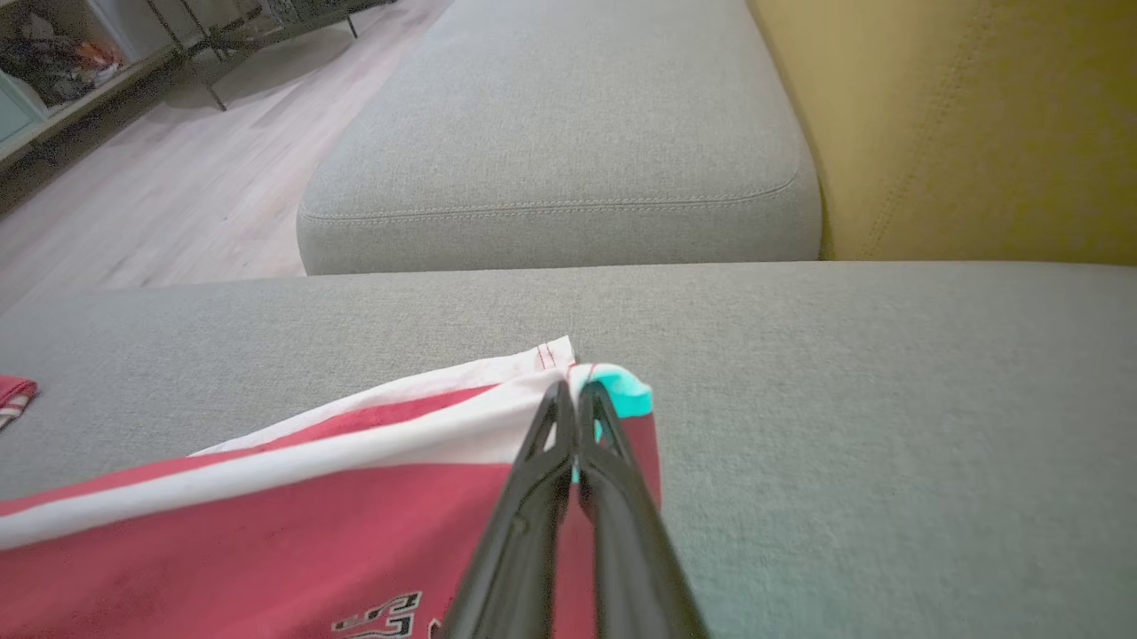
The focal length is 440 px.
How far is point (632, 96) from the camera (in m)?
0.450
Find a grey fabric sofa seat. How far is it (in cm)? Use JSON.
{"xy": [574, 138], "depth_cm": 42.2}
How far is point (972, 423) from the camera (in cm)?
18.2
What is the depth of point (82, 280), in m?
1.104
